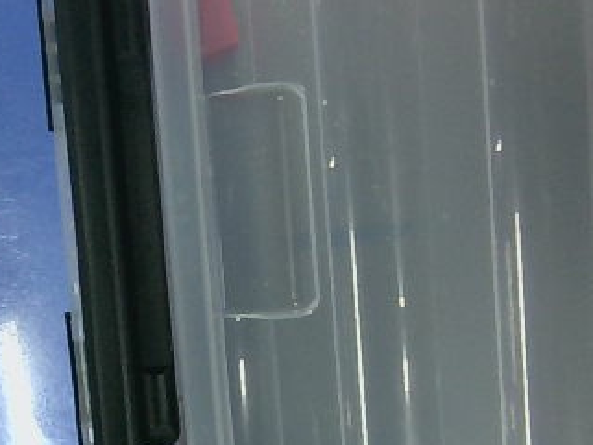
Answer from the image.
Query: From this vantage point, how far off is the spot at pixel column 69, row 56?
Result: About 30.4 centimetres
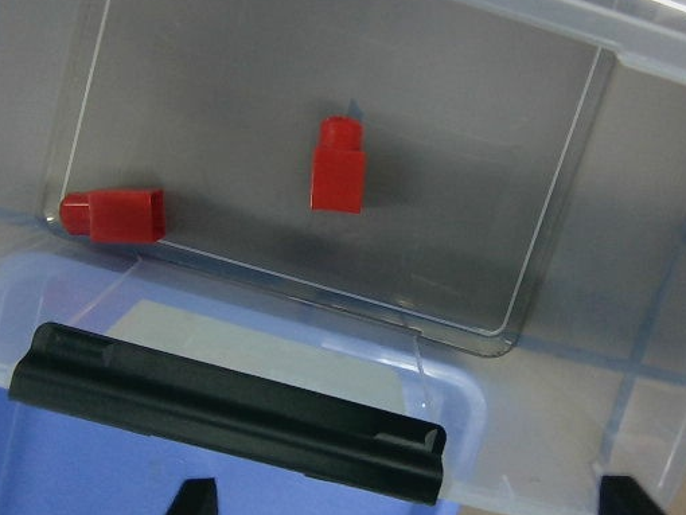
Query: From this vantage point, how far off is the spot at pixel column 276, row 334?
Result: About 34.8 centimetres
